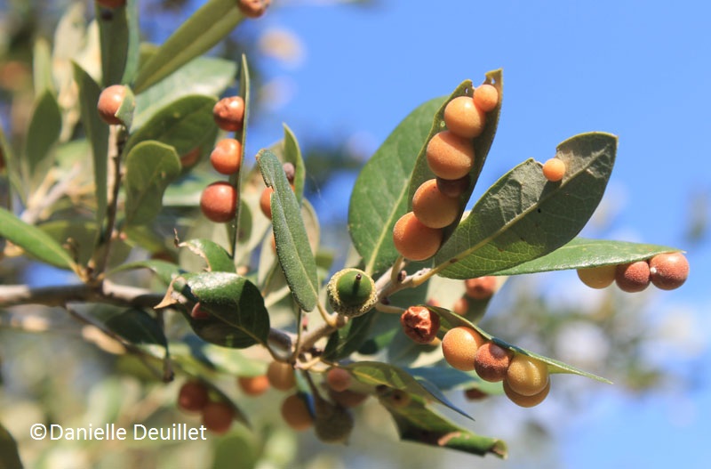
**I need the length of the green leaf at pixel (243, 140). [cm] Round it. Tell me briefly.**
Somewhere around 4 centimetres.

